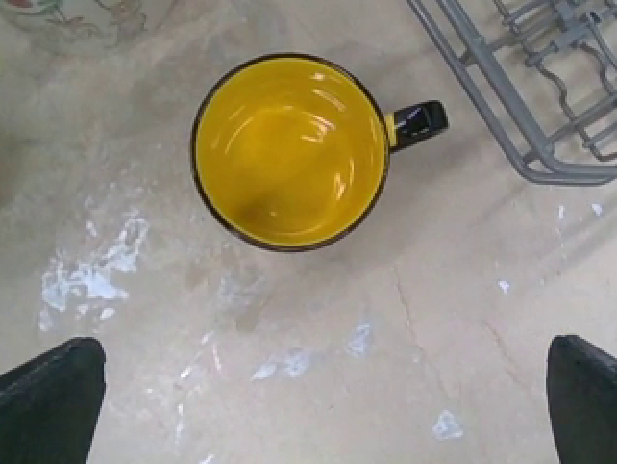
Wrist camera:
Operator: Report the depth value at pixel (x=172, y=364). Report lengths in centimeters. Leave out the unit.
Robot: 41.2
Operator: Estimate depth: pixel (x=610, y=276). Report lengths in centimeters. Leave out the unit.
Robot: 42.1
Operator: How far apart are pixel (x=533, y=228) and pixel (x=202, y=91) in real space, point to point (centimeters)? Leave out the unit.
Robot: 20.2
